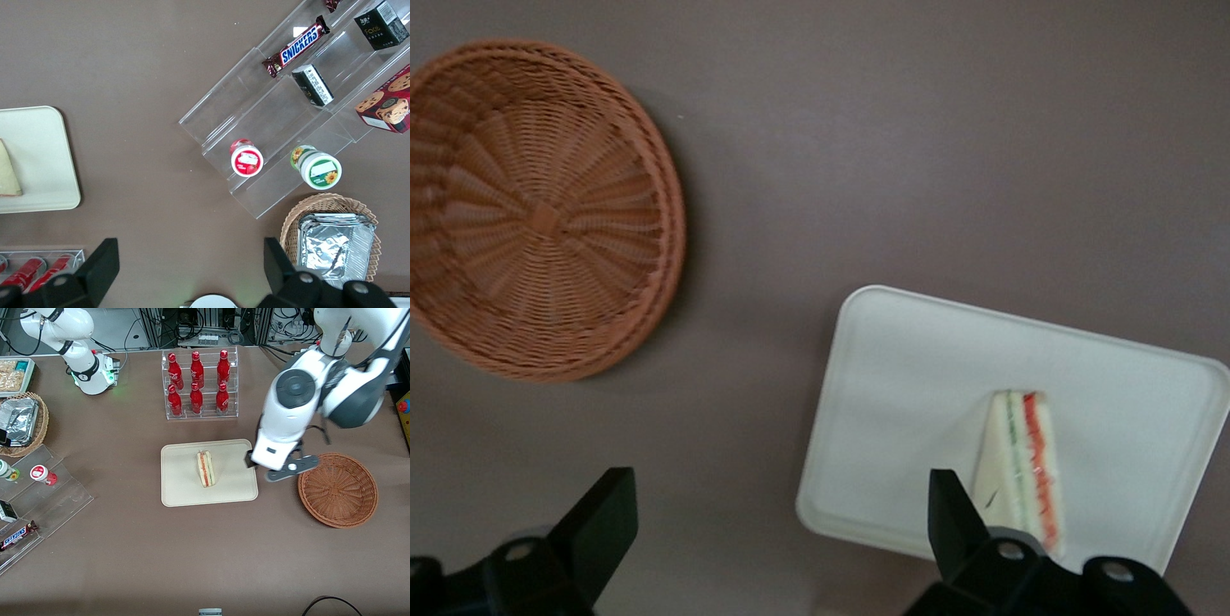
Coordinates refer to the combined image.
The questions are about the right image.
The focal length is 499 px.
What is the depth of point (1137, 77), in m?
0.426
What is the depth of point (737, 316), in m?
0.488
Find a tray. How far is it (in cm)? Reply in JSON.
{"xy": [897, 386], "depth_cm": 48.8}
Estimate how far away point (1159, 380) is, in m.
0.470
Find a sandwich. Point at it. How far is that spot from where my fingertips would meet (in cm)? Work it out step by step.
Where the fingertips would meet: at (786, 473), depth ~ 16.3 cm
Sandwich: at (1024, 466), depth ~ 44.4 cm
Forward = object depth - fingertip depth = 44.4 - 16.3 = 28.1 cm
Right of the fingertips ~ 19.2 cm
Down from the fingertips ~ 8.3 cm
Distance = sqrt(forward**2 + right**2 + down**2) = sqrt(28.1**2 + 19.2**2 + 8.3**2) = 35.0 cm
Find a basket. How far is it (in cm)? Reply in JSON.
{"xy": [532, 212], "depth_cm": 47.1}
